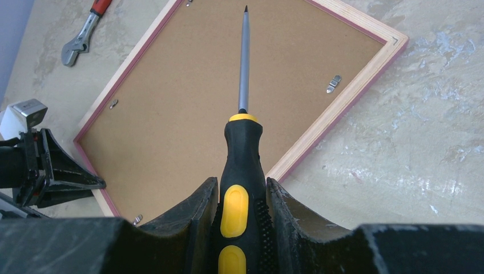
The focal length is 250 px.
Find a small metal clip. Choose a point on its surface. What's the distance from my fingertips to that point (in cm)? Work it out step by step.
Where the fingertips would meet: at (243, 184), depth ≈ 14.8 cm
Small metal clip: at (337, 79), depth ≈ 29.2 cm
Ahead = object depth - fingertip depth = 29.2 - 14.8 = 14.4 cm
Right of the fingertips ≈ 10.9 cm
Down from the fingertips ≈ -9.8 cm
Total distance = sqrt(ahead^2 + right^2 + down^2) = sqrt(14.4^2 + 10.9^2 + (-9.8)^2) = 20.5 cm
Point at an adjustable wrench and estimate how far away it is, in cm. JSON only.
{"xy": [76, 47], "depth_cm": 49.6}
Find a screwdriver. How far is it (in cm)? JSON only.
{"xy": [242, 246], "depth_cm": 9.5}
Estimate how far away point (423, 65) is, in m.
0.259
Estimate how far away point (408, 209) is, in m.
0.242
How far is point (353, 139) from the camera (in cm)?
27.4
